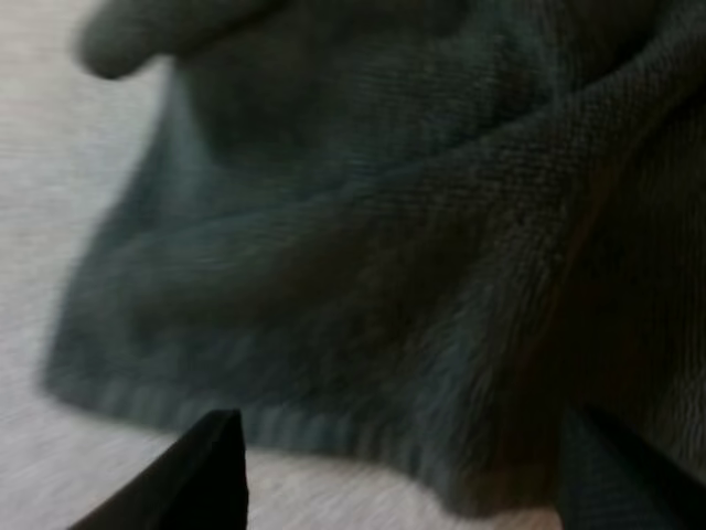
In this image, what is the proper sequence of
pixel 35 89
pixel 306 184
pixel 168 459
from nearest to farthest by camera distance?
pixel 168 459
pixel 306 184
pixel 35 89

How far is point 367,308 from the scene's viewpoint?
0.650 feet

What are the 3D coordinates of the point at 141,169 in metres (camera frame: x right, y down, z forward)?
(-0.083, -0.040, 0.256)

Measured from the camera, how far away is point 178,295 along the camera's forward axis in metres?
0.22

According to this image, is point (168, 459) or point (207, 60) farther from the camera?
point (207, 60)

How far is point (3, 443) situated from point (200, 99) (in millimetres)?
148

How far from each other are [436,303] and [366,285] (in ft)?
0.07

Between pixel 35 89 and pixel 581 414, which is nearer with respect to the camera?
pixel 581 414

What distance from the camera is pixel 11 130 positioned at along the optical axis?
28.5cm

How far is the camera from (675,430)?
18.5 centimetres

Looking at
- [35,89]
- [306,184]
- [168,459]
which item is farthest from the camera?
[35,89]

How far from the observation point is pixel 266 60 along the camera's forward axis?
8.98 inches

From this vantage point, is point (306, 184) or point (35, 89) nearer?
point (306, 184)

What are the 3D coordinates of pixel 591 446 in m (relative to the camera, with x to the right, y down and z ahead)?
(0.036, 0.026, 0.104)

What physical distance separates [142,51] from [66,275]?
9.0cm

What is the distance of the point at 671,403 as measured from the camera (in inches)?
7.30

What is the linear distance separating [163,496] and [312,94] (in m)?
0.16

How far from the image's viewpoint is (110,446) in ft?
0.80

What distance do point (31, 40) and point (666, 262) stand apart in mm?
269

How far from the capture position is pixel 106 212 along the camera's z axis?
0.853 ft

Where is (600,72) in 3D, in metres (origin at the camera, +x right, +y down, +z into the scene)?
(0.064, -0.054, 0.180)

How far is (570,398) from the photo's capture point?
188 millimetres

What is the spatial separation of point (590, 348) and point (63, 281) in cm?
19.5
